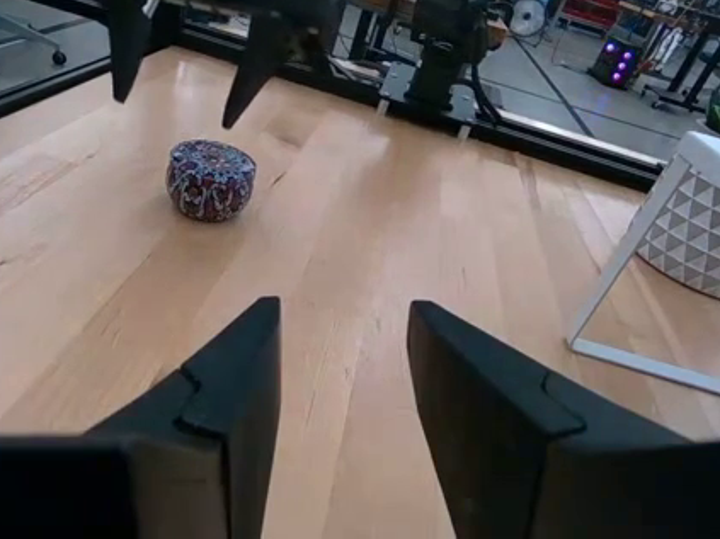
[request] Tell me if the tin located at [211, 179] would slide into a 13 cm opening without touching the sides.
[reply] Yes
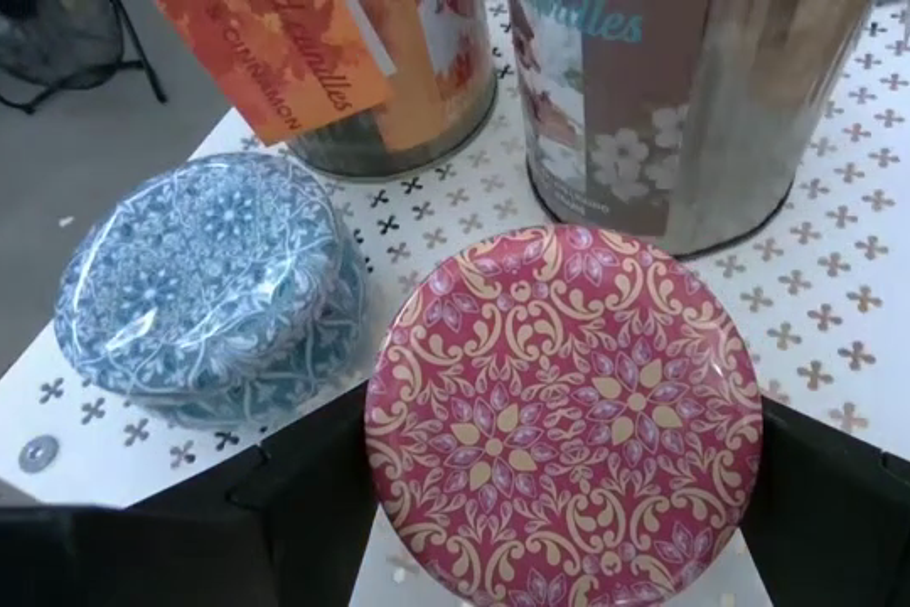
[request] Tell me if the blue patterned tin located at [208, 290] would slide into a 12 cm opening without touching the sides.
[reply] Yes
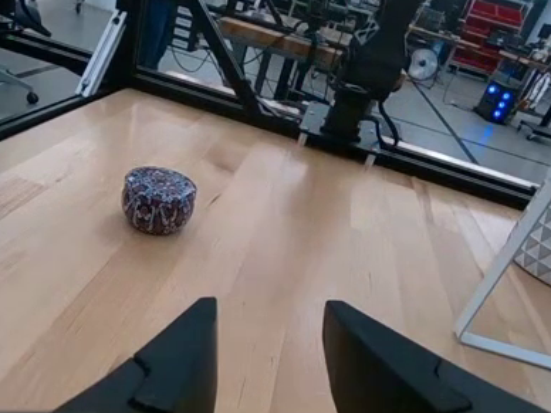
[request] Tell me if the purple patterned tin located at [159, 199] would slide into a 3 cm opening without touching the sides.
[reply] No
